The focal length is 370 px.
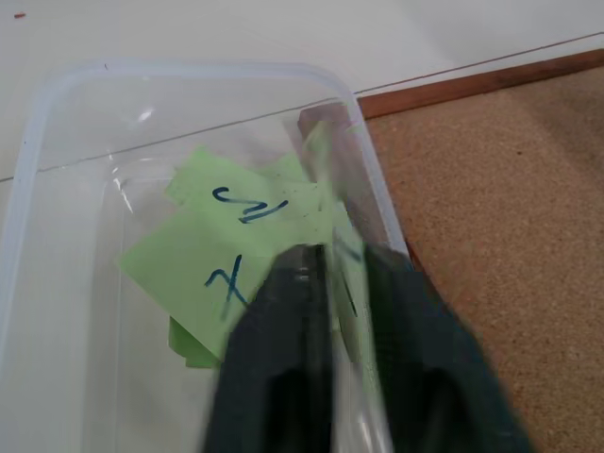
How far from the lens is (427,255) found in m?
0.212

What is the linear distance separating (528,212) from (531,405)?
120 mm

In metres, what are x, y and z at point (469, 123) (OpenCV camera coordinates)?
(0.124, -0.078, 0.272)

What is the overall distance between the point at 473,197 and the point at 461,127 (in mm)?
61

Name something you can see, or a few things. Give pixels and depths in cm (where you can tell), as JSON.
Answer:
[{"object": "green note", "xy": [212, 274], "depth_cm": 14.0}, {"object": "clear box", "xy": [188, 69]}]

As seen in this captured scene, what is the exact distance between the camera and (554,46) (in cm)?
33.7

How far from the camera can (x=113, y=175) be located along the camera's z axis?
20.3 centimetres

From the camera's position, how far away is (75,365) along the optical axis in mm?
155

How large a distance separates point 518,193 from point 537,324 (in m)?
0.090

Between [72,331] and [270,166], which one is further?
[270,166]

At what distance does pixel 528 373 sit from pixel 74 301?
8.75 inches

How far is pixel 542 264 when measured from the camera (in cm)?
22.1

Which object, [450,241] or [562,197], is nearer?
[450,241]

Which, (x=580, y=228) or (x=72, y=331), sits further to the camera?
(x=580, y=228)

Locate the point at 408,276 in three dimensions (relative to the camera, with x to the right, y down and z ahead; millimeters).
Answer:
(22, 9, 75)

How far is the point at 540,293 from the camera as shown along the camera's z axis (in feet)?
0.692

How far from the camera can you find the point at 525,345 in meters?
0.194

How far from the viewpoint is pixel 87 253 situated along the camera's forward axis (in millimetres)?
176
